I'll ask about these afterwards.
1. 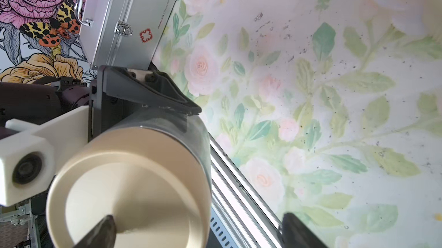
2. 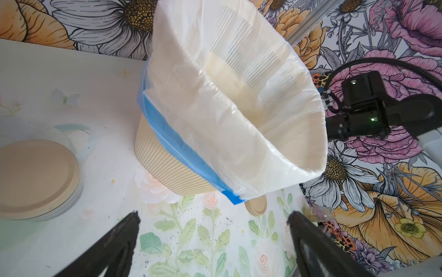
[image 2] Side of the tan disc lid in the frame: left.
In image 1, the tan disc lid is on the left.
